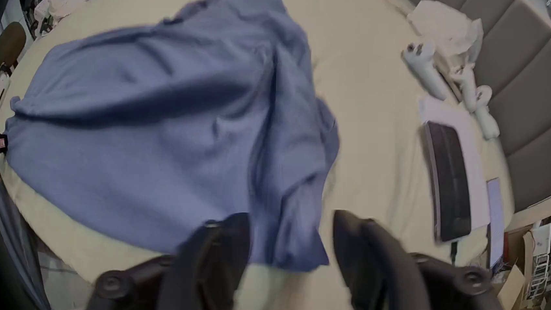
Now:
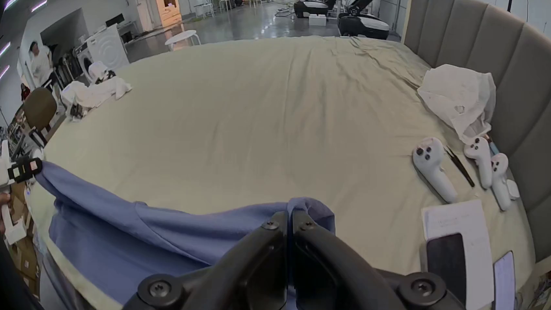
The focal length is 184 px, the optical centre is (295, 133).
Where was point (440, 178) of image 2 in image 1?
[432, 73]
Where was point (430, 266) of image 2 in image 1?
[434, 147]
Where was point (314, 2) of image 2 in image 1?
out of view
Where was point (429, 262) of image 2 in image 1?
[433, 142]
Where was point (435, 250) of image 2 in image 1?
[436, 132]
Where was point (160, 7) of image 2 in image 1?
out of view
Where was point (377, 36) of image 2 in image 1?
out of view
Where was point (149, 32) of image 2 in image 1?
out of view
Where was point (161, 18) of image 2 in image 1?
out of view
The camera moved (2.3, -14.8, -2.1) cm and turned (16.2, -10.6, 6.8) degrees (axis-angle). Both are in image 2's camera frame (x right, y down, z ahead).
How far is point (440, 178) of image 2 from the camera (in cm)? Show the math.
Same point in image 1: (432, 73)
Lens distortion: too large to triangulate
Estimated depth ≈ 25.9 cm
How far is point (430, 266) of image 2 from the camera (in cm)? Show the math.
Same point in image 1: (434, 147)
Lens distortion: too large to triangulate
Estimated depth ≈ 17.1 cm
